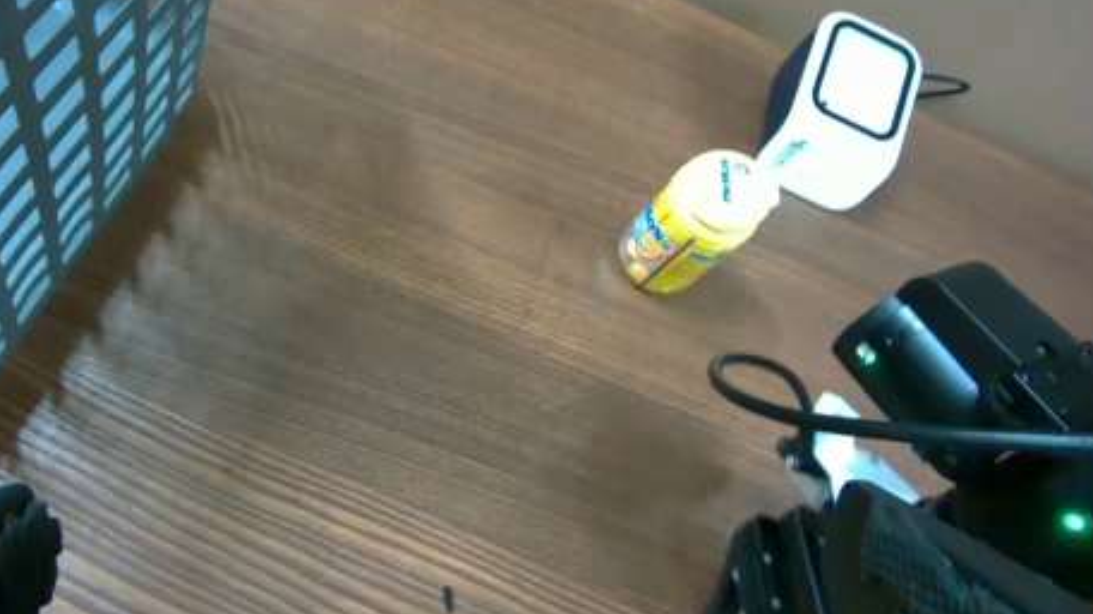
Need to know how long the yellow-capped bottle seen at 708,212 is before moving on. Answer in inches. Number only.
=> 4.3
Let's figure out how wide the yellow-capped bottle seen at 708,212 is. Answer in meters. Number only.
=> 0.052
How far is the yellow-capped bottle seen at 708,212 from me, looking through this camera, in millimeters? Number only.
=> 446
